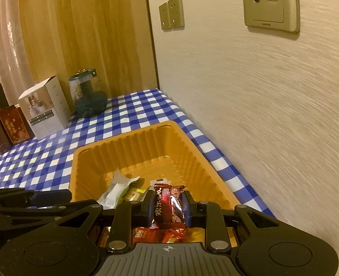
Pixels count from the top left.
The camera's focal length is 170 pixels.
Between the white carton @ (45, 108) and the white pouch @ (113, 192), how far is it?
44.8 centimeters
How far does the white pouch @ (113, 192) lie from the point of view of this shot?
26.4 centimeters
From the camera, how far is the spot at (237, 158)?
31.3 centimeters
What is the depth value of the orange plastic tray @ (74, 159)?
29.4 centimeters
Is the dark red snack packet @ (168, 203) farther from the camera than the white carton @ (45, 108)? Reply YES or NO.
NO
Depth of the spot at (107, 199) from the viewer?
25.1 centimeters
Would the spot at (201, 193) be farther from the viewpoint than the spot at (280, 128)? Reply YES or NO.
YES
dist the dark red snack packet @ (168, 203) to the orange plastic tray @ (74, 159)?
24.5 centimeters
